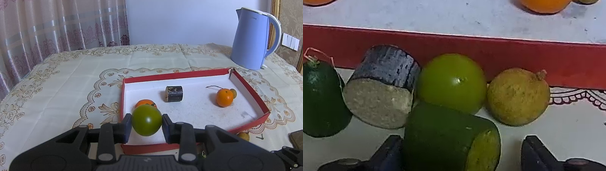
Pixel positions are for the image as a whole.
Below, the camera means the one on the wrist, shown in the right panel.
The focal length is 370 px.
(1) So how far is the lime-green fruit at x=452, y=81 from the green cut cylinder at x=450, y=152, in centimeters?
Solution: 3.9
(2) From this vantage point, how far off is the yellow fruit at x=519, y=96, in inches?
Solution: 6.7
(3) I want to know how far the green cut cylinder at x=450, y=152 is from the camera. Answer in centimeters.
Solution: 14.0
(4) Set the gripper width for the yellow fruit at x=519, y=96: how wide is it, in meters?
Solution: 0.031
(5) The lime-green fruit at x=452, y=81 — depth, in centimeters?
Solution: 17.0
